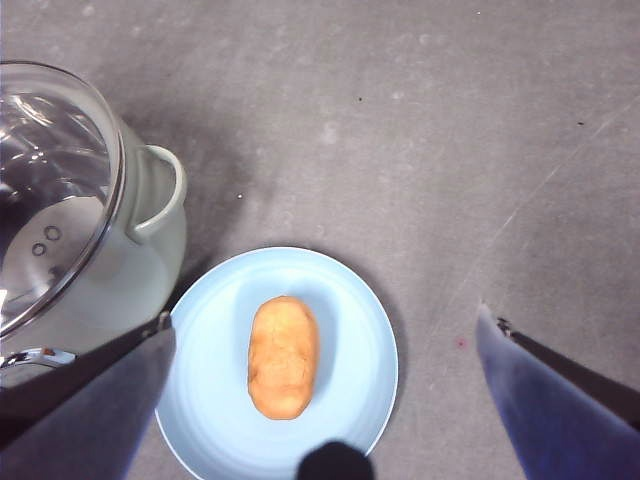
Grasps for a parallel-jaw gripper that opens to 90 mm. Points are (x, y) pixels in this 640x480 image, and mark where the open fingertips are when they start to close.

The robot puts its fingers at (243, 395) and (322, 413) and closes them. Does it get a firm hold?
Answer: Yes

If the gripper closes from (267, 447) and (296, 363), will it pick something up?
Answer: No

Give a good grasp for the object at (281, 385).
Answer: [[251, 356], [334, 359]]

